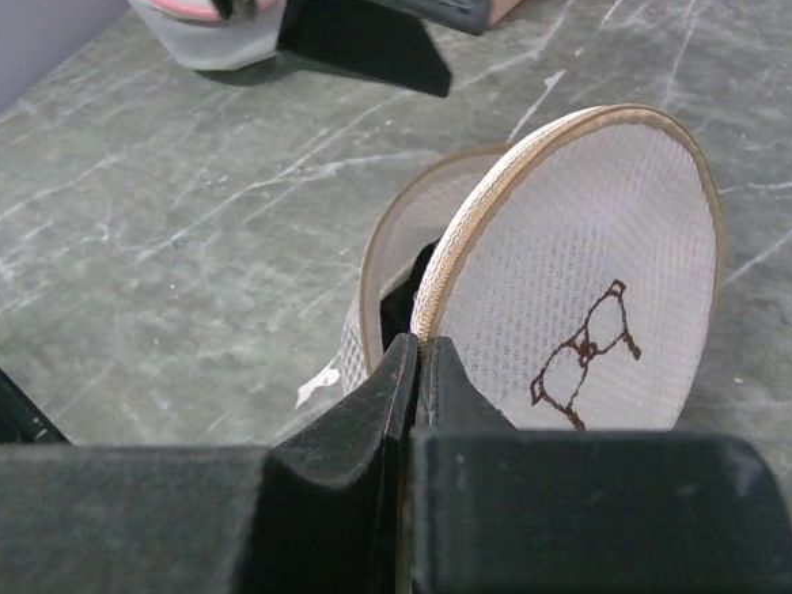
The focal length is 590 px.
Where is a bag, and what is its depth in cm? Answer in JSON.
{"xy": [545, 257], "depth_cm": 17.8}
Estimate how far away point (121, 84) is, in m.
0.587
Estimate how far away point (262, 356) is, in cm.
38.7
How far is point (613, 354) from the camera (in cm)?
21.4
